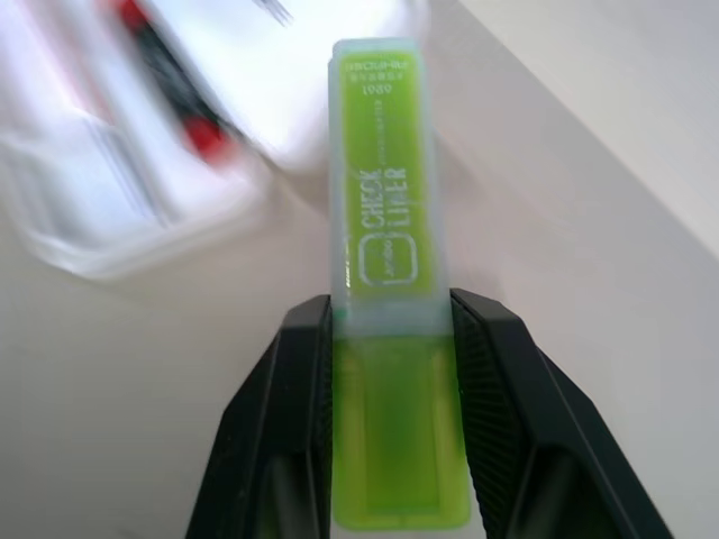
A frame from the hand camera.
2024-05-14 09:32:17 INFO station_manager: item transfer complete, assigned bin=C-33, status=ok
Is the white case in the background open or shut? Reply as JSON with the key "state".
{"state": "open"}
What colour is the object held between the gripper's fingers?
Bright green
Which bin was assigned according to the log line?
The assigned bin was C-33.
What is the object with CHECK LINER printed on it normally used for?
Highlighting text
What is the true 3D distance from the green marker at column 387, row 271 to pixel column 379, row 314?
roughly 9 millimetres
